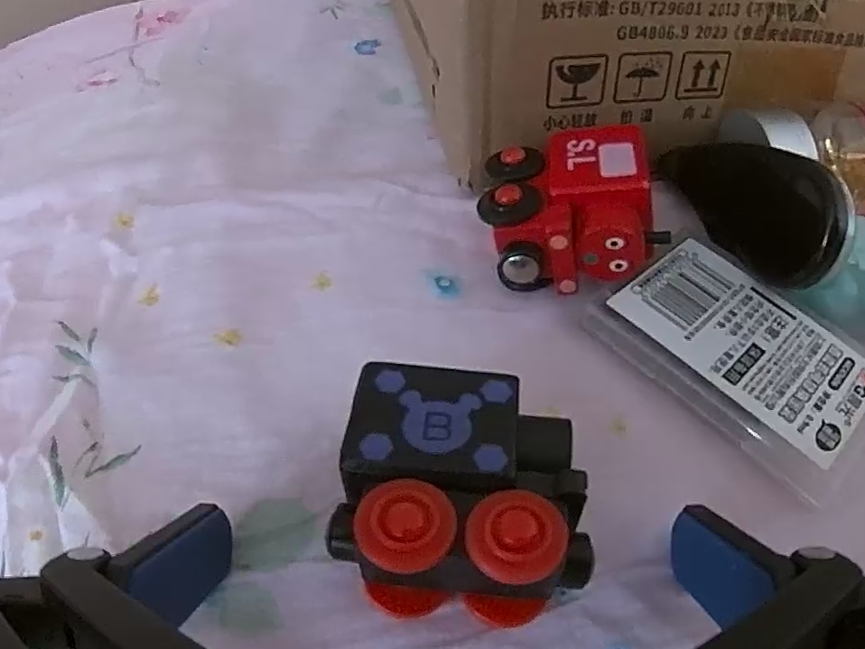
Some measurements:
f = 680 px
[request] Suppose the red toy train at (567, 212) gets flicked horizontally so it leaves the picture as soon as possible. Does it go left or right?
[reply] Right.
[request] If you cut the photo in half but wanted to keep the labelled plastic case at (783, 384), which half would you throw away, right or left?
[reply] Left.
